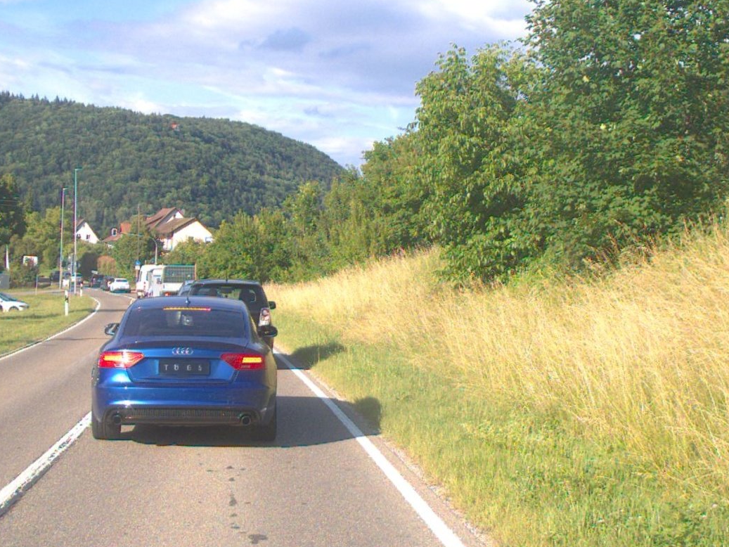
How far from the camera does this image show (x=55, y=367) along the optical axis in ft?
66.5

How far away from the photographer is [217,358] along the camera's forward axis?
407 inches

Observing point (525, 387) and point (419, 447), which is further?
point (525, 387)

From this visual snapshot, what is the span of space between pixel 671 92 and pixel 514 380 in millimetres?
8957

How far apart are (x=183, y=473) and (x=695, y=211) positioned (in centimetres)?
1423

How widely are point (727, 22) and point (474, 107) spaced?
9.19 meters

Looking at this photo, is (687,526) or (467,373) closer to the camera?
(687,526)

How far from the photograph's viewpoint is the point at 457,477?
8.92 m

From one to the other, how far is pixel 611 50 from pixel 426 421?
10.3 m

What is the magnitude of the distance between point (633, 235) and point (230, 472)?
1281 centimetres

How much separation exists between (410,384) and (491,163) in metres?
12.9

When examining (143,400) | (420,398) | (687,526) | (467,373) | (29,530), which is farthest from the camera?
(467,373)

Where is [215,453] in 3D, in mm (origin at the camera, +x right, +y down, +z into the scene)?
(-1373, 1576, 10362)

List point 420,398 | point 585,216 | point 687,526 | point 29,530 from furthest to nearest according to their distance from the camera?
point 585,216 → point 420,398 → point 29,530 → point 687,526

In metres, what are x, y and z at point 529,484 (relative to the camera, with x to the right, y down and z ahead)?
(1.16, 1.42, 8.06)

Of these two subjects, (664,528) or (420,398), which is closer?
(664,528)

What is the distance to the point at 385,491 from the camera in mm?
8632

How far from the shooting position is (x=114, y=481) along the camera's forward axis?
350 inches

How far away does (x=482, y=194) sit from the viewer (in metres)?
28.7

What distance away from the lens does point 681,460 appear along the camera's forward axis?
9159 mm

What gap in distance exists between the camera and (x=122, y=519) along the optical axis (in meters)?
7.40

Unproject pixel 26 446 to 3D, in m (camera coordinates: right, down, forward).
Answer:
(-3.14, 1.53, 10.39)

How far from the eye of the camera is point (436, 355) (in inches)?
802
